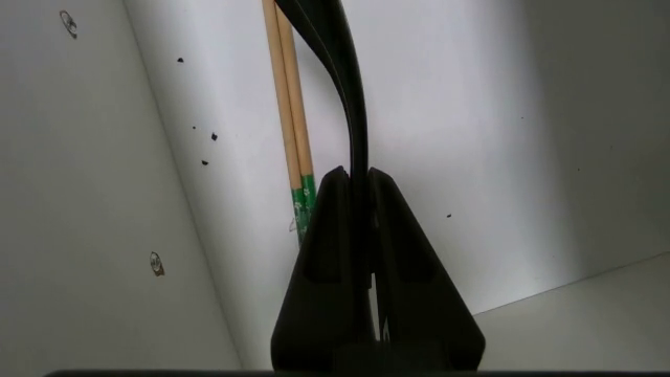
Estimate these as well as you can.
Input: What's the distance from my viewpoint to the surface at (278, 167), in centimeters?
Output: 20.8
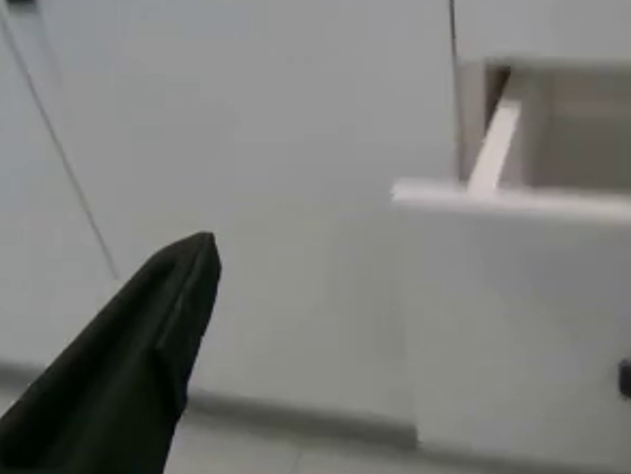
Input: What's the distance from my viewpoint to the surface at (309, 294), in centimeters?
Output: 71.3
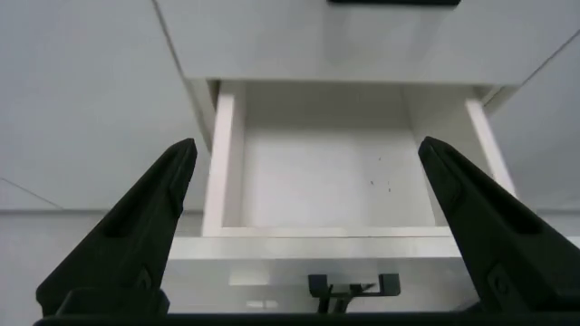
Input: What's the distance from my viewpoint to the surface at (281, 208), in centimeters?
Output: 44.7
